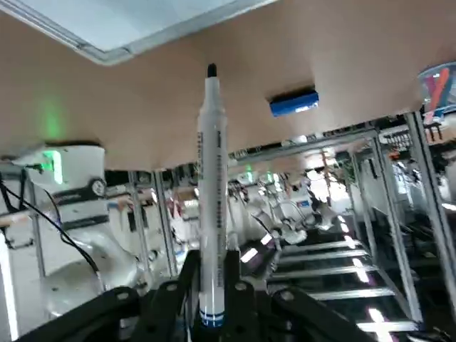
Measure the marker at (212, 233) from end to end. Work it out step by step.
Physical size ≈ 13.6 cm
Endpoints: (212, 64), (212, 326)
Size in the image = 326 − 64 = 262 px
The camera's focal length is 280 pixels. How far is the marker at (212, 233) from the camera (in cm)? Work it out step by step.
Depth = focal length × physical size ÷ size in the image = 280 × 13.6 ÷ 262 = 14.5 cm
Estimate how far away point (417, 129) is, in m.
1.06
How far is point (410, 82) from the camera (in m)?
0.72
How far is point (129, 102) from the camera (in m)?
0.51
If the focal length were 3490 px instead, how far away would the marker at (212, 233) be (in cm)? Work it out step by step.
Depth = focal length × physical size ÷ size in the image = 3490 × 13.6 ÷ 262 = 181.2 cm
